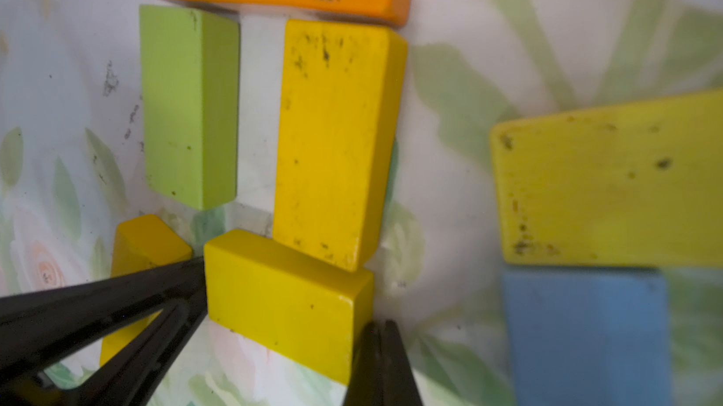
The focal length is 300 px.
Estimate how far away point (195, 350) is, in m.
0.15
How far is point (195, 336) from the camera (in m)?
0.14
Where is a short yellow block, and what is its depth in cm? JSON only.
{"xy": [345, 61], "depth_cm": 7.2}
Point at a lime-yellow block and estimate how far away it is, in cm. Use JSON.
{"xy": [672, 180], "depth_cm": 5.1}
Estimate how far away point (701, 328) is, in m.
0.06
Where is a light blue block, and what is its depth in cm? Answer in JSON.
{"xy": [587, 317], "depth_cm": 6.0}
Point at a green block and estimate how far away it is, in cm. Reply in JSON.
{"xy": [187, 38], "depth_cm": 9.0}
